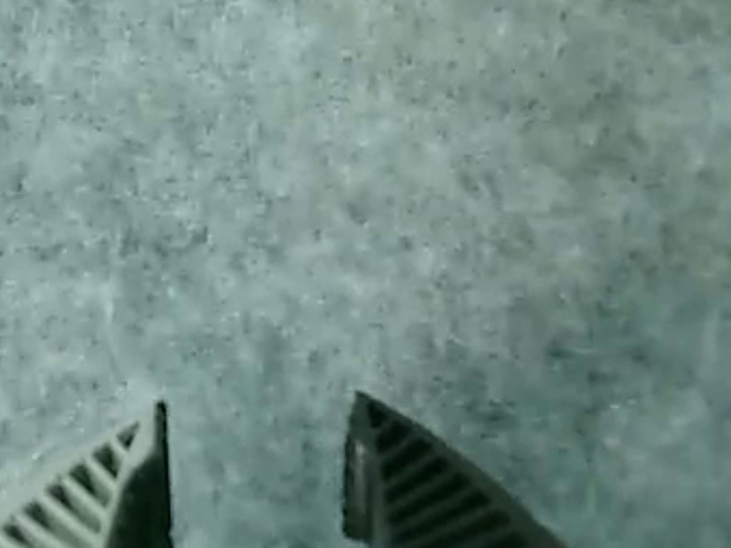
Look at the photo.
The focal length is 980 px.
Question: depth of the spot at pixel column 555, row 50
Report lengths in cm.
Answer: 16.8

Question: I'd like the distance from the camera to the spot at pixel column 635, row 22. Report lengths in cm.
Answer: 16.9

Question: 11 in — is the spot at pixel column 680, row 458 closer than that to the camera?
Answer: yes

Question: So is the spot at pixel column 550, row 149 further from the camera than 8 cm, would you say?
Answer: yes

